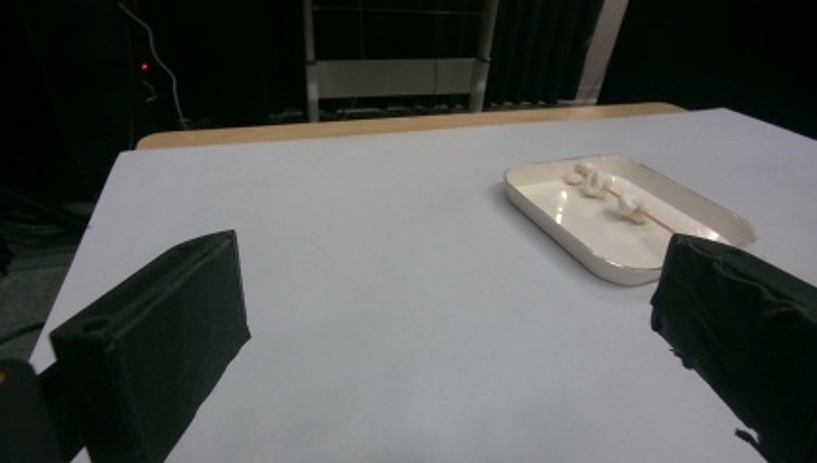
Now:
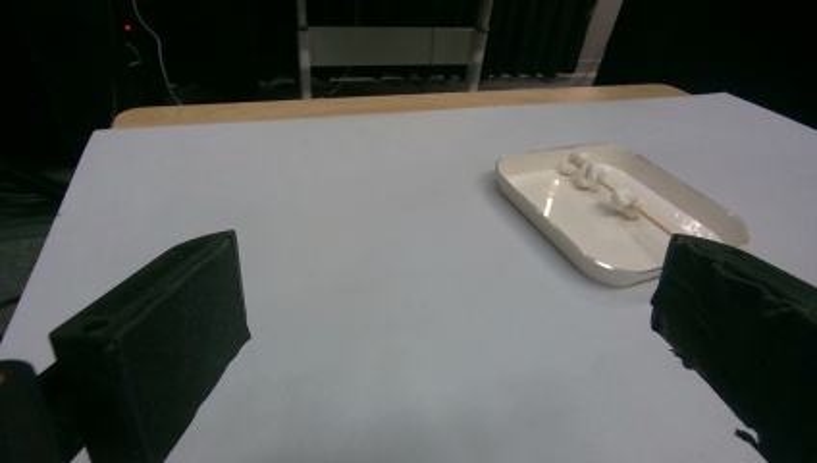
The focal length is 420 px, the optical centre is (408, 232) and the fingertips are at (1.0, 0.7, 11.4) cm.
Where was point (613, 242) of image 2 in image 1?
[622, 244]
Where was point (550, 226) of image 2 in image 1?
[560, 231]
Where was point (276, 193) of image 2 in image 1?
[291, 206]
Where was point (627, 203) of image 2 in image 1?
[633, 207]
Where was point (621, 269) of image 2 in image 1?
[632, 267]
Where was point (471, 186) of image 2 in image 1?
[480, 196]
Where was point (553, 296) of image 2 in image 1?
[566, 295]
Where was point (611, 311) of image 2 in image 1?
[622, 309]
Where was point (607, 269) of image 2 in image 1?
[618, 267]
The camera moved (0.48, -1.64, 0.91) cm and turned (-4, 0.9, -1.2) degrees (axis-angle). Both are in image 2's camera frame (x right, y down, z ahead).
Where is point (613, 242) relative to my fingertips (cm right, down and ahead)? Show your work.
Match in image 1: (622, 244)
Lens distortion: small
Corrected for the turn = (622, 244) rotated by (4, -0.9, 1.2) degrees = (614, 219)
Parallax in y = 219 - 242 = -23 px
Pixels from centre = 219 - 232 = -13 px
Depth = (focal length * move down - pixels from centre * move ahead) / parallax = (420 * (-1.64) - (-13) * 0.91) / (-23) = (-688.8 - (-11.83)) / (-23) = -676.97 / (-23) = 29.4 cm
Right of the camera = (x - centre x) * depth / focal length = (613 - 408) * 29.4 / 420 = 14.3 cm
Down from the camera = (y - centre y) * depth / focal length = (242 - 232) * 29.4 / 420 = 0.7 cm
Offset = (right, down, depth) - fingertips = (14.3, 0.7, 29.4) - (1.0, 0.7, 11.4) = (13.3, 0.0, 18.0) cm
If I closed now, would that point be between the fingertips? no
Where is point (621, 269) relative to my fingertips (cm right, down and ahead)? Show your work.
Match in image 1: (632, 267)
Lens distortion: small
Corrected for the turn = (632, 267) rotated by (4, -0.9, 1.2) degrees = (622, 242)
Parallax in y = 242 - 269 = -27 px
Pixels from centre = 242 - 232 = 10 px
Depth = (focal length * move down - pixels from centre * move ahead) / parallax = (420 * (-1.64) - 10 * 0.91) / (-27) = (-688.8 - 9.1) / (-27) = -697.9 / (-27) = 25.8 cm
Right of the camera = (x - centre x) * depth / focal length = (621 - 408) * 25.8 / 420 = 13.1 cm
Down from the camera = (y - centre y) * depth / focal length = (269 - 232) * 25.8 / 420 = 2.3 cm
Offset = (right, down, depth) - fingertips = (13.1, 2.3, 25.8) - (1.0, 0.7, 11.4) = (12.1, 1.6, 14.4) cm
If I closed now, would that point be between the fingertips? no
